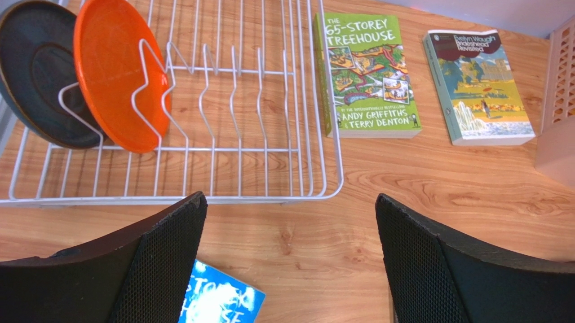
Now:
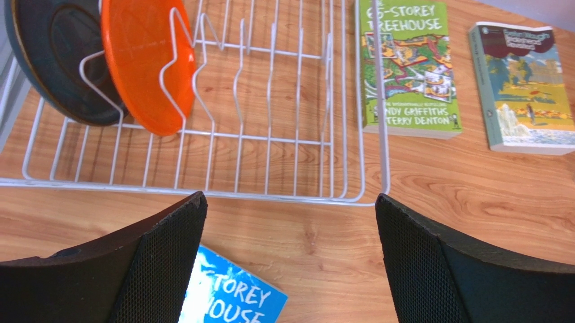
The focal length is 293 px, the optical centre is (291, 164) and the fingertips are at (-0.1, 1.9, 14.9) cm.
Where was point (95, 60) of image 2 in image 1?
[75, 90]
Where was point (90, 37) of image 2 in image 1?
[70, 71]
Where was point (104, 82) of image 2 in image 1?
[83, 109]
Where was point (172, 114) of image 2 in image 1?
[148, 133]
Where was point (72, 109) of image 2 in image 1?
[54, 134]
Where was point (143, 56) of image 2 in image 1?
[120, 84]
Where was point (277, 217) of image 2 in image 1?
[254, 222]
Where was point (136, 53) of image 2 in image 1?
[112, 82]
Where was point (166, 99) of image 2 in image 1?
[140, 120]
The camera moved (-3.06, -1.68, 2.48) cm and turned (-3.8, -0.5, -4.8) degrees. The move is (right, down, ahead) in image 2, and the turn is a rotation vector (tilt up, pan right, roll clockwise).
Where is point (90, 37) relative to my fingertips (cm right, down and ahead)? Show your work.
In image 1: (70, 71)
Lens distortion: small, but the shift is too small to rely on once the turn is undone
Depth by eye ≈ 25.3 cm
Right of the camera ≈ -17.6 cm
Down from the camera ≈ -11.1 cm
Offset = (right, down, depth) - fingertips = (-17.6, -11.1, 25.3) - (-0.1, 1.9, 14.9) = (-17.5, -13.0, 10.4) cm
Would closing now pinch that exact spot? no
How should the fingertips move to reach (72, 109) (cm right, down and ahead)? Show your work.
In image 1: (54, 134)
Lens distortion: small
Without the rotation = (54, 134) rotated by (3.8, 0.5, 4.8) degrees = (60, 95)
Disparity in y = 95 - 109 = -14 px
Pixels from centre = 95 - 164 = -69 px
Depth = (focal length · move down - pixels from centre · move ahead) / disparity = (293 · (-1.68) - (-69) · 2.48) / (-14) = (-492.24 - (-171.12)) / (-14) = -321.12 / (-14) = 22.9 cm
Right of the camera ≈ -17.4 cm
Down from the camera ≈ -4.4 cm
Offset = (right, down, depth) - fingertips = (-17.4, -4.4, 22.9) - (-0.1, 1.9, 14.9) = (-17.3, -6.3, 8.0) cm
Would closing now pinch that exact spot? no
